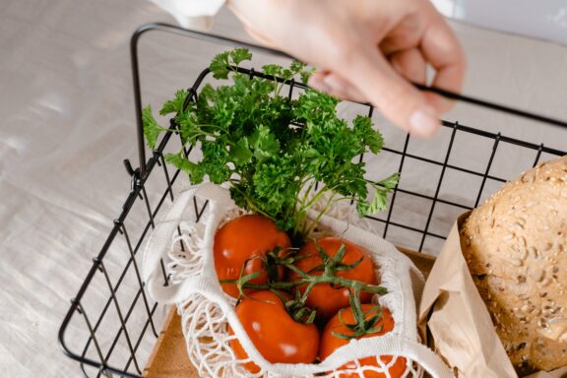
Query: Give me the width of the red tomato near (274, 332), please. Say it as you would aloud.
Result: Sixty-five millimetres.
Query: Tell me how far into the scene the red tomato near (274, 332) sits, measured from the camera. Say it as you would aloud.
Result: Seven hundred forty-nine millimetres.
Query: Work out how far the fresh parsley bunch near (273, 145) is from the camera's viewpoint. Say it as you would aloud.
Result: Seven hundred forty-two millimetres.
